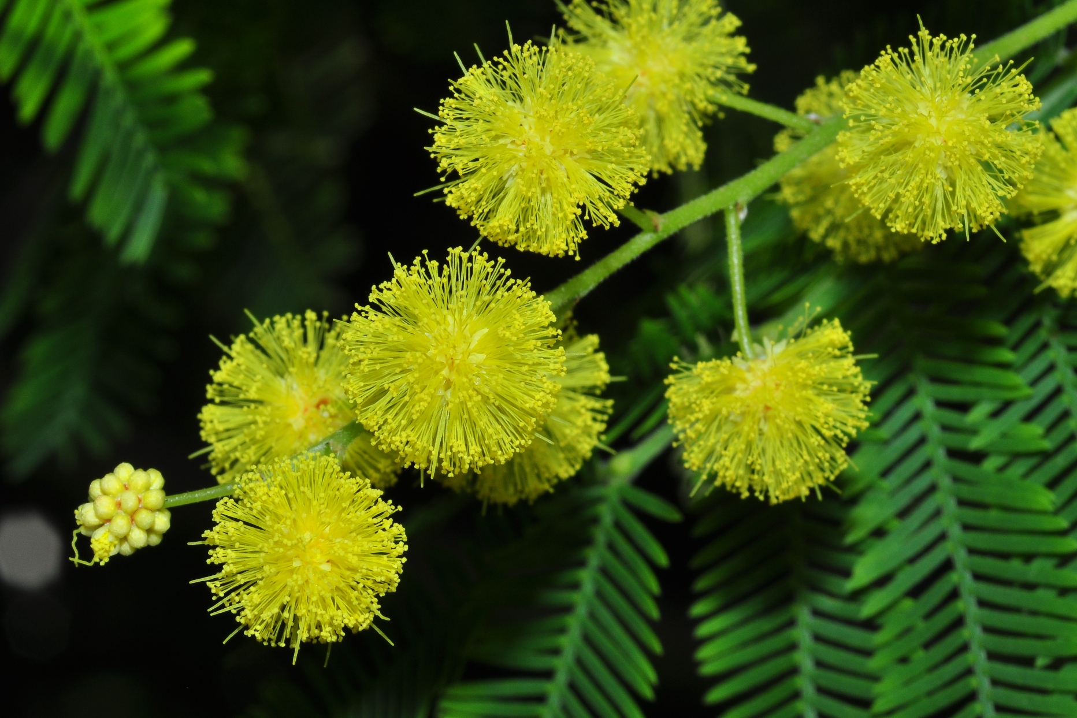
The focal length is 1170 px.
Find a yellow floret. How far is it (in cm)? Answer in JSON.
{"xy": [453, 364], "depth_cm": 4.3}
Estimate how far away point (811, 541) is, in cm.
5.4
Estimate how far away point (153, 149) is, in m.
0.051
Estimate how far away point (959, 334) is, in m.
0.053
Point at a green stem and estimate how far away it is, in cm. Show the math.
Position in the image: (697, 211)
Opposite edges: (550, 301), (1076, 0)
Span in the image = √((1076 - 550)² + (301 - 0)²) = 606 px
Real span ≈ 2.4 cm
Distance from the camera = focal length × real span / span in the image = 1170 × 2.4 / 606 = 4.6 cm
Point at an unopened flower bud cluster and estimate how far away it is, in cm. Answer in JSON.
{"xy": [124, 512], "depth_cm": 4.0}
